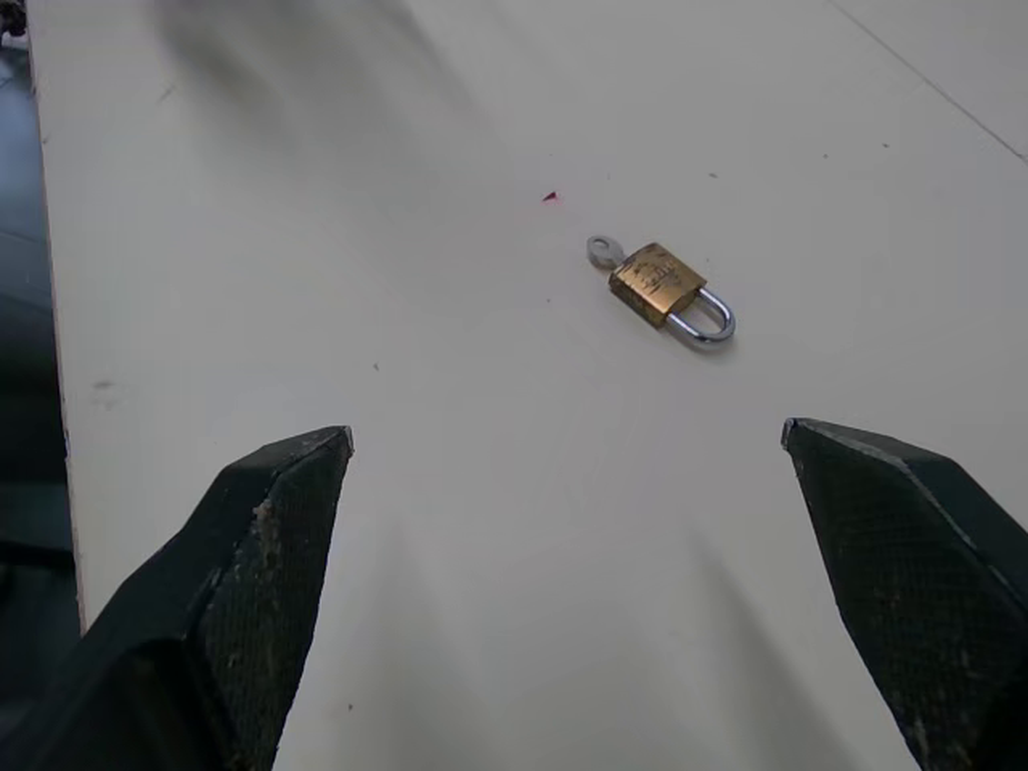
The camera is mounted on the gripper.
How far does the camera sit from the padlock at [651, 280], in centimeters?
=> 20.5 cm
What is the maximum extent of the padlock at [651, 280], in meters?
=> 0.057 m
